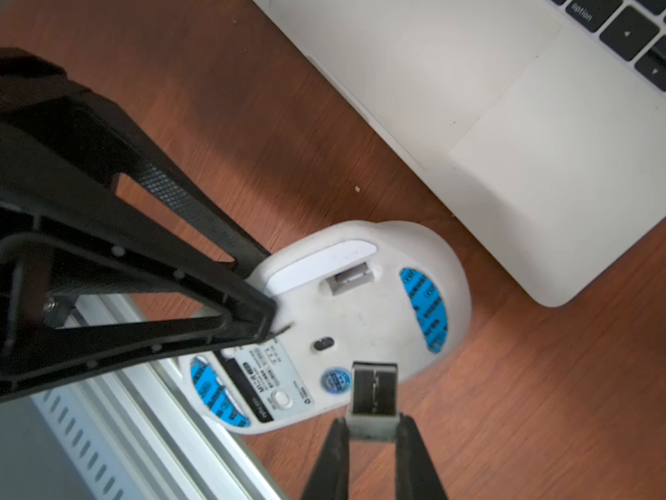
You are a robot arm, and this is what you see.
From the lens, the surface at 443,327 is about 116 mm away.
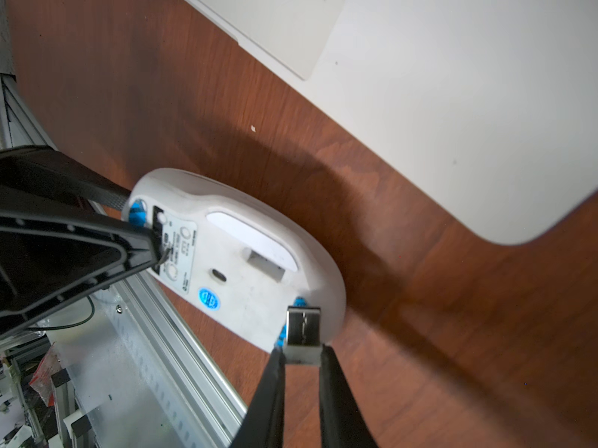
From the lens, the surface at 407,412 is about 109 mm away.
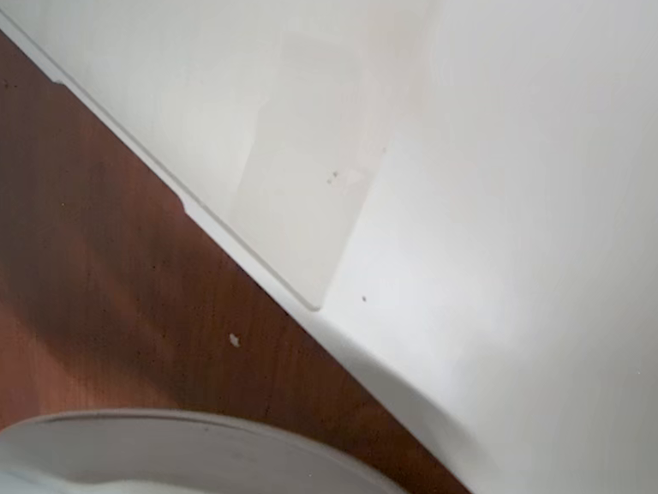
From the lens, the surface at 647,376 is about 74 mm away.
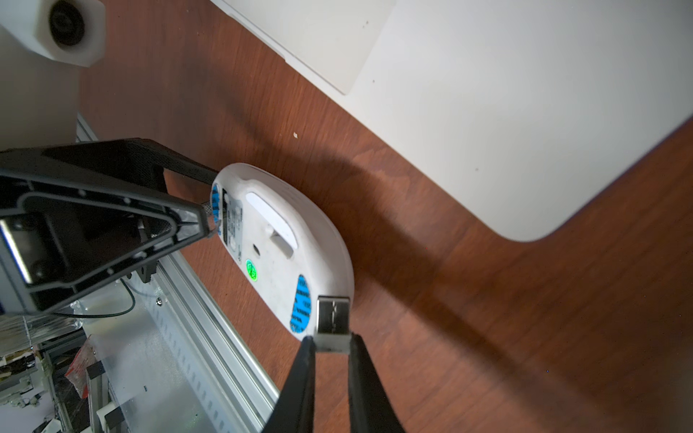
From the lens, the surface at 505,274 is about 92 mm away.
